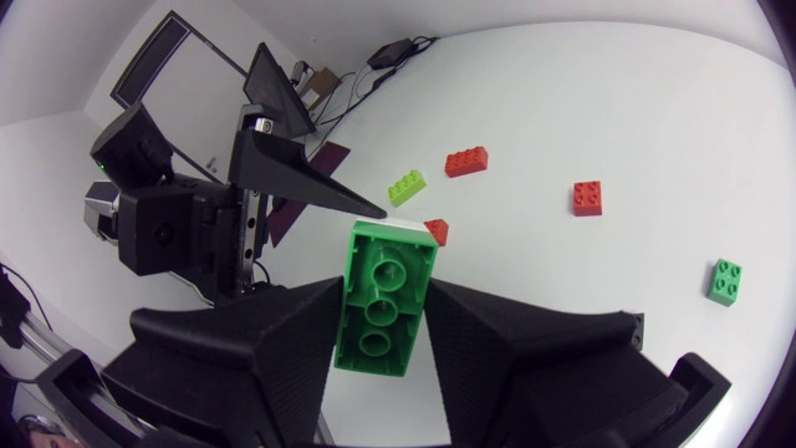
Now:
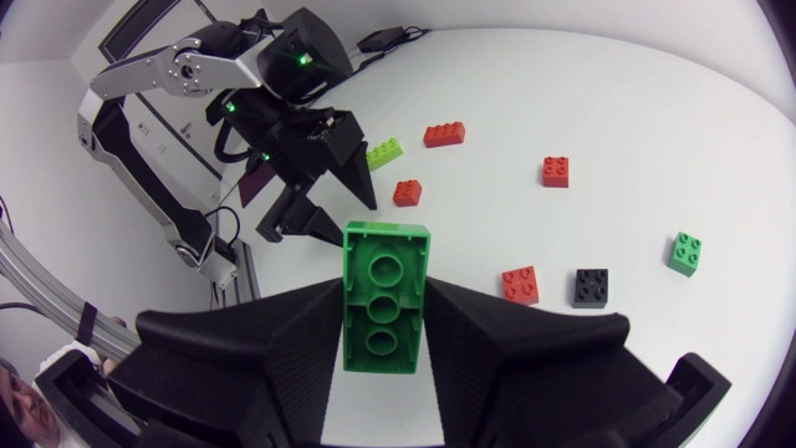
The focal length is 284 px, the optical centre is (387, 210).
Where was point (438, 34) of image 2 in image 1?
[446, 41]
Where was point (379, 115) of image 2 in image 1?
[398, 144]
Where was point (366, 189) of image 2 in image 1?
hidden
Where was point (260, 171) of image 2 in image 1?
[287, 207]
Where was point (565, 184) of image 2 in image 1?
[598, 212]
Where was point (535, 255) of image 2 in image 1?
[569, 297]
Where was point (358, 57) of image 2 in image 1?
[371, 76]
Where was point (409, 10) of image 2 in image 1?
[413, 20]
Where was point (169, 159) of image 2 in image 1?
hidden
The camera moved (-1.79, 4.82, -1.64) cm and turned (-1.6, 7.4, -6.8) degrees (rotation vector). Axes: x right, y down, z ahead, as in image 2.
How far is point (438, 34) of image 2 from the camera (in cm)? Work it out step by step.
Same point in image 1: (446, 41)
Lens distortion: too large to triangulate
Depth by eye ~ 84.5 cm
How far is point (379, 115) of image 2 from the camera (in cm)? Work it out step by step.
Same point in image 1: (398, 144)
Lens distortion: small
Without the rotation = (398, 144) rotated by (1.6, -7.4, 6.8) degrees = (370, 135)
Shift in y = 135 - 115 = 20 px
Pixels from centre = 135 - 210 = -75 px
Depth = (focal length * move down - pixels from centre * move ahead) / shift = (284 * 4.82 - (-75) * (-1.64)) / 20 = (1368.88 - 123) / 20 = 1245.88 / 20 = 62.3 cm
